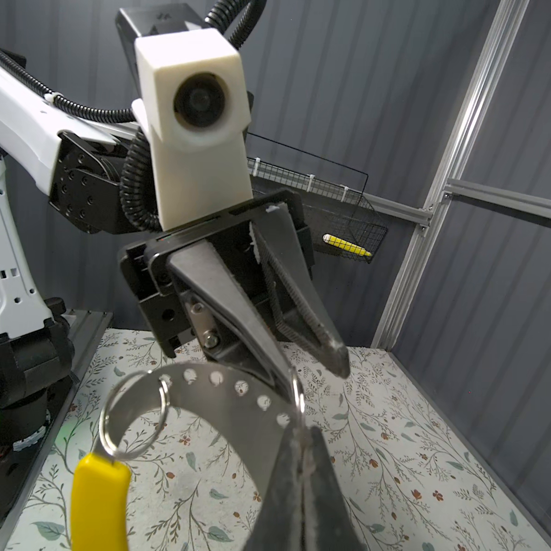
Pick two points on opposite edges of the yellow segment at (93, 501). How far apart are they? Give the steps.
Real size ≈ 1.6 cm
Edges: (71, 501), (125, 503)
Apparent size = sqrt((125 - 71)^2 + (503 - 501)^2) = 54 px
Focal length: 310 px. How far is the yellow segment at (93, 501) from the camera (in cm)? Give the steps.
Depth = focal length * real size / apparent size = 310 * 1.6 / 54 = 9.2 cm
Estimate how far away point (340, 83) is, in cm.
67.3
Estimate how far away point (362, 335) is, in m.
0.927
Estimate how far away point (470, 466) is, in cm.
58.0
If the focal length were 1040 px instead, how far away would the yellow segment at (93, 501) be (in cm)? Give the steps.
Depth = focal length * real size / apparent size = 1040 * 1.6 / 54 = 30.8 cm
